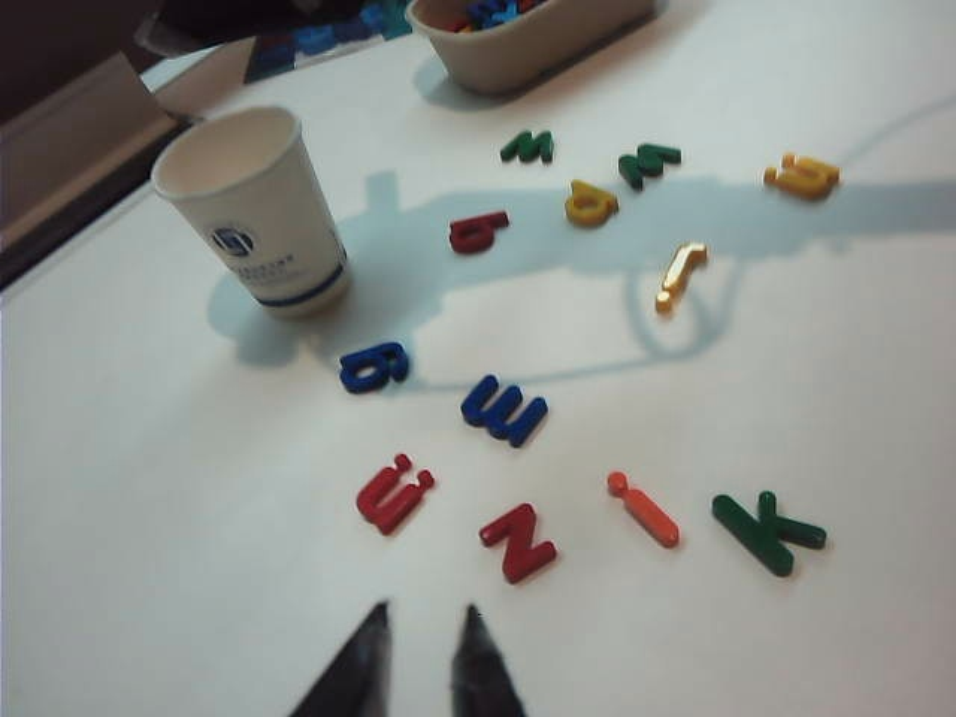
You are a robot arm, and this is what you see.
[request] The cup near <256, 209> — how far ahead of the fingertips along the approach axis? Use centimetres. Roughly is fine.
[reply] 23 cm
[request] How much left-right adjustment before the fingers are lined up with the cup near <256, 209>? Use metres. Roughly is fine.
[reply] left: 0.10 m
